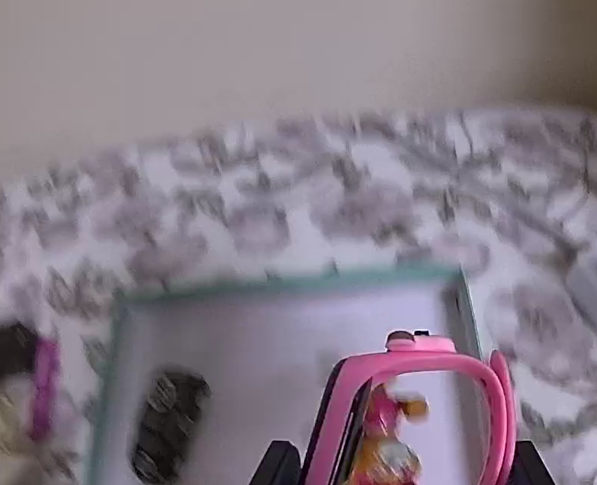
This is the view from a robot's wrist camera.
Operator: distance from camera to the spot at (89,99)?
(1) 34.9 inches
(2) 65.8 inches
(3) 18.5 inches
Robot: 3
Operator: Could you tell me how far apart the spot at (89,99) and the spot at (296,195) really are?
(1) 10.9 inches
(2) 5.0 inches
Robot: 1
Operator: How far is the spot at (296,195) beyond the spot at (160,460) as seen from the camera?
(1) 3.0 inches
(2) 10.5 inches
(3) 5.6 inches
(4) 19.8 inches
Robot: 3
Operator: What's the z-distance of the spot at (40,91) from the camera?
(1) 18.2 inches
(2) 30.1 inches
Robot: 1
